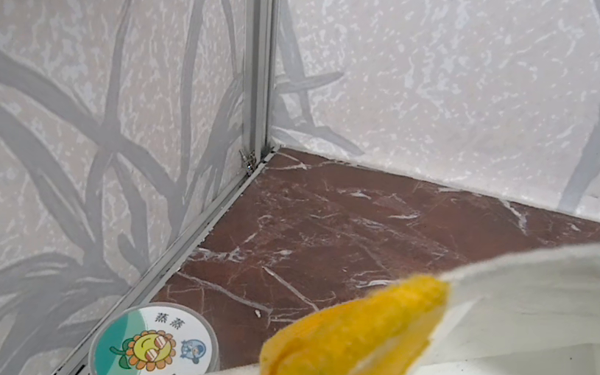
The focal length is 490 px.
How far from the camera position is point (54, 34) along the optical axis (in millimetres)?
364

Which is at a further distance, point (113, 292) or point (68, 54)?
point (113, 292)

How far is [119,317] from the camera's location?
305 millimetres

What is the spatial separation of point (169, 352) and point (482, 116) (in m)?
0.484

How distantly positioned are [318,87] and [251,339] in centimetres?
36.9

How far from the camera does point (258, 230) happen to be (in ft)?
1.785

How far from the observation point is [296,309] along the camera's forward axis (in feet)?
1.484

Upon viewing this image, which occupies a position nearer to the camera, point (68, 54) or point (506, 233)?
point (68, 54)

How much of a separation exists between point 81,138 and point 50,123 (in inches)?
1.51

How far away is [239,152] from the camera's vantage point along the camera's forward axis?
28.40 inches

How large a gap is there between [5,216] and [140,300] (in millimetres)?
185

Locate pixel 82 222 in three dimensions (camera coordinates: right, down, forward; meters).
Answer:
(-0.197, 0.029, 0.424)

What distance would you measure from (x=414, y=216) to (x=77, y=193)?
14.35 inches

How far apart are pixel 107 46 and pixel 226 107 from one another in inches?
9.48

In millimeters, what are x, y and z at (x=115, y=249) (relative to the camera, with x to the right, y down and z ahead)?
(-188, 59, 479)

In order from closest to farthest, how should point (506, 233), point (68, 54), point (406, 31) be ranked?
point (68, 54), point (506, 233), point (406, 31)

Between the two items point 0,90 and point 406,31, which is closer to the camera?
point 0,90

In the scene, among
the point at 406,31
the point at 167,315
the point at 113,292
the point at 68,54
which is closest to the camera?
the point at 167,315

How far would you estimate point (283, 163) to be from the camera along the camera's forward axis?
66.7cm

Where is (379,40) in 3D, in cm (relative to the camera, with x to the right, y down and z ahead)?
(8.5, -15.3, 64.6)

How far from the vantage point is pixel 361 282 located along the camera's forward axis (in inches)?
19.37

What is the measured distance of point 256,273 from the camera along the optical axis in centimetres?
48.7

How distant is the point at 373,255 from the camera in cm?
52.8
